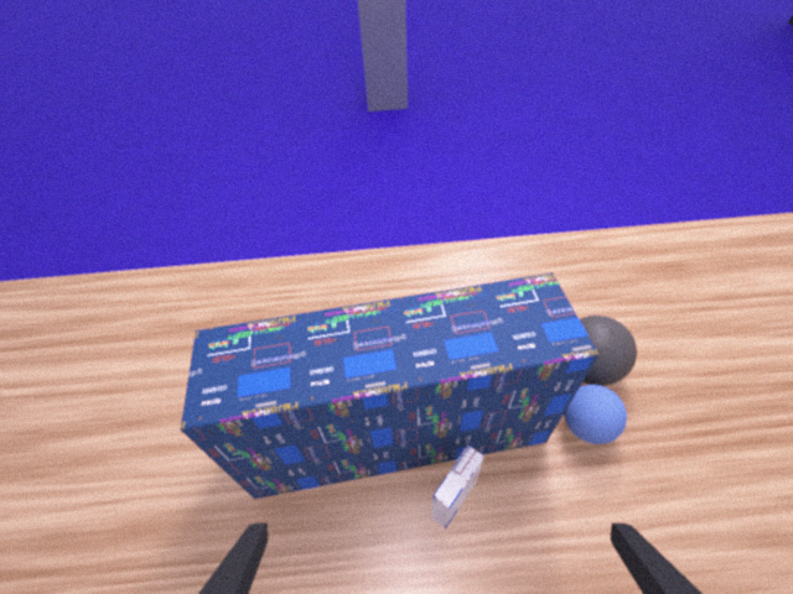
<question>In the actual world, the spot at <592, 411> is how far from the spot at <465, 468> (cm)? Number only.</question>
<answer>10.5</answer>
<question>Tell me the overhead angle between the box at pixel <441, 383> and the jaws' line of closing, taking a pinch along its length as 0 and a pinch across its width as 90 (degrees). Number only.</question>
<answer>10</answer>
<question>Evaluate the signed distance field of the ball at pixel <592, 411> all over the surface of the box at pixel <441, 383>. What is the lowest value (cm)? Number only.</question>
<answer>1.4</answer>
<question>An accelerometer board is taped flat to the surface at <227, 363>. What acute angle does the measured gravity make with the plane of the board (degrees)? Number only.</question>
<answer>90</answer>
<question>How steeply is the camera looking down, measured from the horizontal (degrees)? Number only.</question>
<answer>50</answer>
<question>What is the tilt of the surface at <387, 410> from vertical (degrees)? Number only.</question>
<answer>0</answer>
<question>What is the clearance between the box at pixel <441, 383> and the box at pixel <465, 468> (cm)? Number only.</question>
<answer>0.9</answer>
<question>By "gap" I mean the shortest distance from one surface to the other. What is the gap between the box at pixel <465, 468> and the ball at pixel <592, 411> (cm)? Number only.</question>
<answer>7.9</answer>
